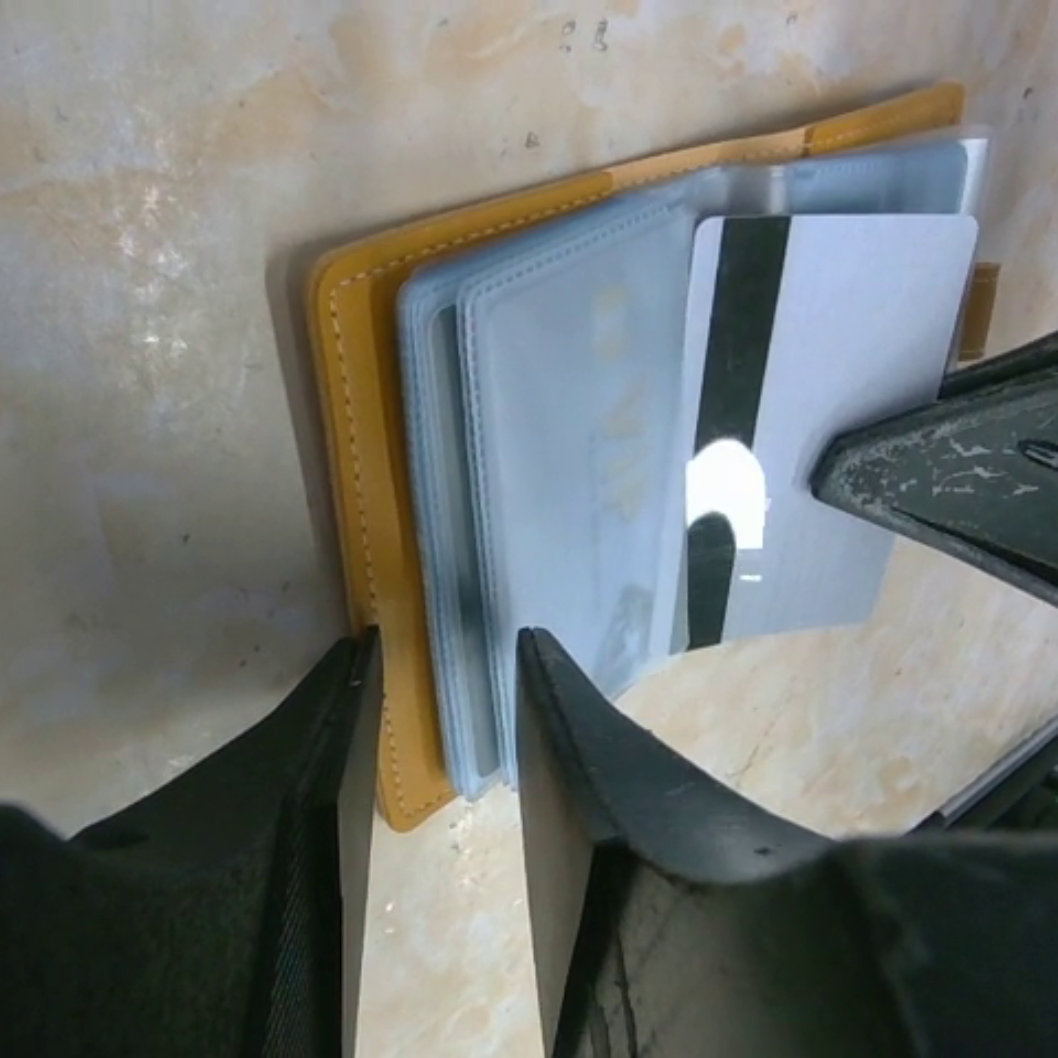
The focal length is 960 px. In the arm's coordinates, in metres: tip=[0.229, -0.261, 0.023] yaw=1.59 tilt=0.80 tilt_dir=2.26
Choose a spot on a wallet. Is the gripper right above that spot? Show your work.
Wallet: at (360, 276)
Going straight down, the gripper lands at: (430, 644)
Error right in the picture ≈ -0.010 m
Error up in the picture ≈ 0.058 m
Picture right, in the arm's axes = (cos(yaw), sin(yaw)) = (cos(1.59), sin(1.59)) = (-0.019, 1.000)
Picture up, in the arm's axes = (-sin(yaw), cos(yaw)) = (-1.000, -0.019)
Move = error right × picture right + error up × picture up = -0.010 × (-0.019, 1.000) + 0.058 × (-1.000, -0.019) = (-0.058, -0.011) m
Target = tip + move = (0.229, -0.261) + (-0.058, -0.011) = (0.171, -0.272) m
Distance to move = √((-0.058)² + (-0.011)²) = 0.059 m
Lined up (within 0.02 m)? 0.059 ≥ 0.02, so no
